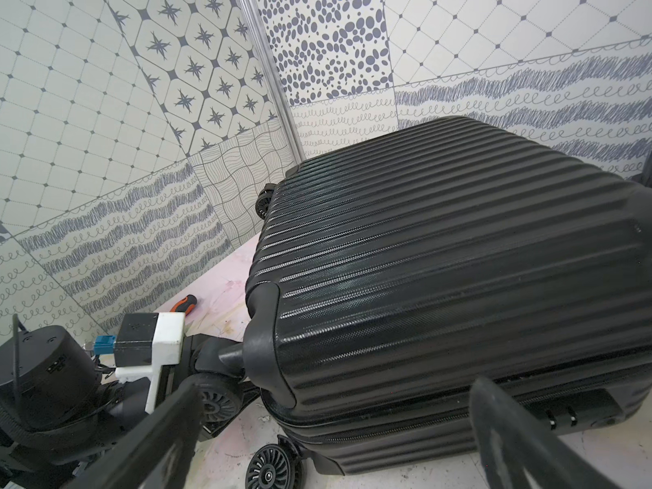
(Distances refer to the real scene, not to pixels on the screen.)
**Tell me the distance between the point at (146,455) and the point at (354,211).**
23.9 cm

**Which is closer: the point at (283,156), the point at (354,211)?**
The point at (354,211)

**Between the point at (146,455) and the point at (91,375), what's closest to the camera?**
The point at (146,455)

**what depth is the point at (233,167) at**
80.3 cm

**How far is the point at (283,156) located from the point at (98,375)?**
76.3 cm

